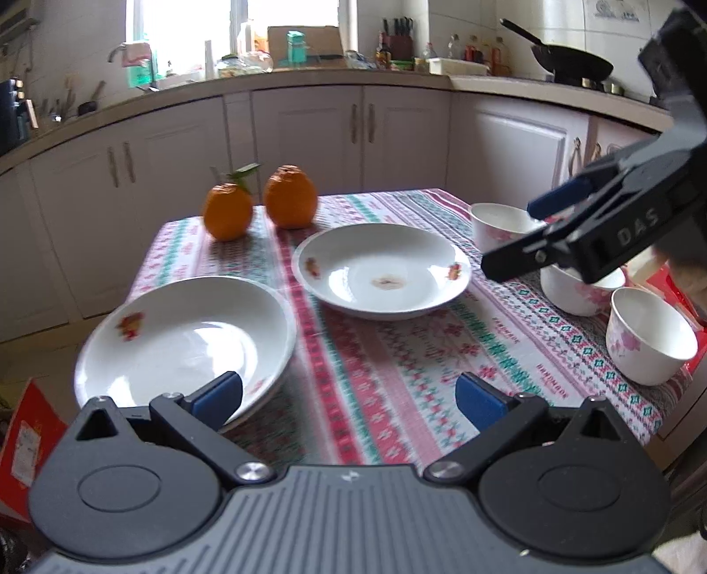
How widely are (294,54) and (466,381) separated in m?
1.37

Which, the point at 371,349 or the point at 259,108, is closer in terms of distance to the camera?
the point at 371,349

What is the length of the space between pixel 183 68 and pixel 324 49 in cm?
65.3

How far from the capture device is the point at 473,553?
0.04 meters

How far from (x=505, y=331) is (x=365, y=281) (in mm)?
156

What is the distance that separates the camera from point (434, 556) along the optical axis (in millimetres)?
36

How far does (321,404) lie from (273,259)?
0.745ft

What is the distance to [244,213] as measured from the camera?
1.427ft

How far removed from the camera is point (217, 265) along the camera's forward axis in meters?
0.39

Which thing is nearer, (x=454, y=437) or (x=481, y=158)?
(x=454, y=437)

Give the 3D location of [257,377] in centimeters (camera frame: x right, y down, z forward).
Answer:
(-7.1, 6.1, 23.9)

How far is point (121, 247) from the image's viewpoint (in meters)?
0.94

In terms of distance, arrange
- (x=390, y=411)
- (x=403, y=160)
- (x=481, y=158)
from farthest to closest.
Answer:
(x=403, y=160) > (x=481, y=158) > (x=390, y=411)

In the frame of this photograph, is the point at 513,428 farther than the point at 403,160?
No

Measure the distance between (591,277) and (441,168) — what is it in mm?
1279

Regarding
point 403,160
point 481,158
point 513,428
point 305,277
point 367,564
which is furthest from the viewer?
point 403,160

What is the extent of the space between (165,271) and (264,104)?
772mm

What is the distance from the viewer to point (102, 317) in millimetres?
1029

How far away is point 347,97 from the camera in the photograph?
3.177 feet

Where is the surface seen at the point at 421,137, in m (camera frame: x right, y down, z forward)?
(0.270, -0.612, 1.136)

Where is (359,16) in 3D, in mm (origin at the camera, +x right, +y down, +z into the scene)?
(45, -1365, 1165)

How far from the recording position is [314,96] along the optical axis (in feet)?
3.06

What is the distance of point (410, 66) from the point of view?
1.22 meters
